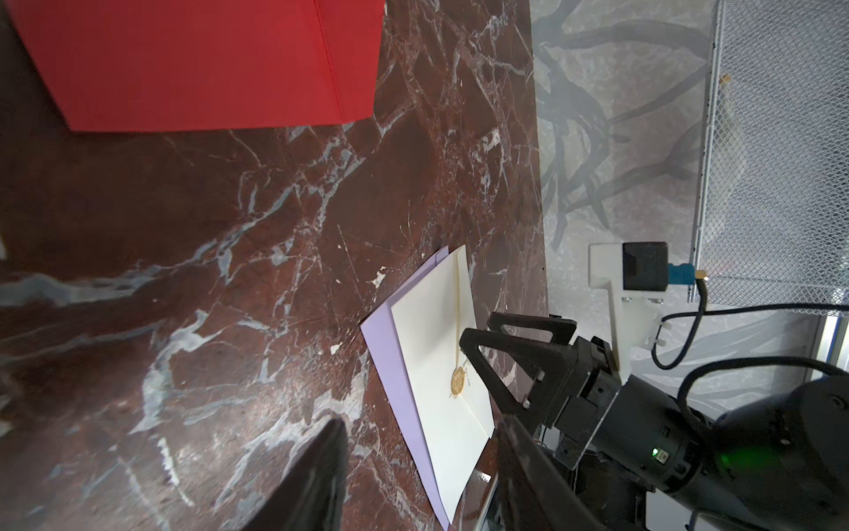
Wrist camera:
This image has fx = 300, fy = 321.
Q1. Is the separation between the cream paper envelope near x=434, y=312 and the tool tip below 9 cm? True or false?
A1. false

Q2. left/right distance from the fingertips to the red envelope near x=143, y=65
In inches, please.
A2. 3.8 in to the left

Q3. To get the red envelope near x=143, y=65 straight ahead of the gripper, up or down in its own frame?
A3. up

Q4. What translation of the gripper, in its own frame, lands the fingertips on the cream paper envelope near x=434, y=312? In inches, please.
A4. 0.4 in to the right, then 2.2 in down, then 5.5 in forward

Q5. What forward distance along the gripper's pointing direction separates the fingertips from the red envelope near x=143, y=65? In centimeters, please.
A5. approx. 5.8 cm

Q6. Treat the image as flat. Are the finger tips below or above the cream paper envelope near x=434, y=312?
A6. below

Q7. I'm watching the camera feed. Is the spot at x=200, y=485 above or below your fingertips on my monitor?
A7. below

